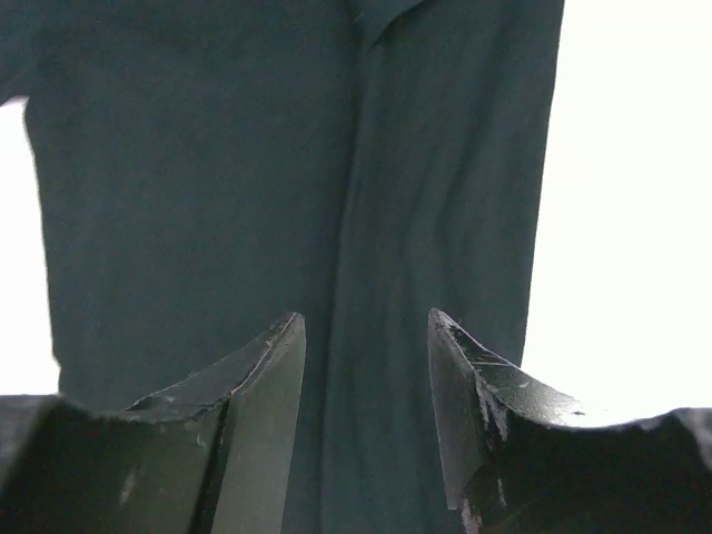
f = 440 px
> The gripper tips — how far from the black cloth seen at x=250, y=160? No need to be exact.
approx. 183 mm
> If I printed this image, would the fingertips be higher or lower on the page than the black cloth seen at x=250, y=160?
lower
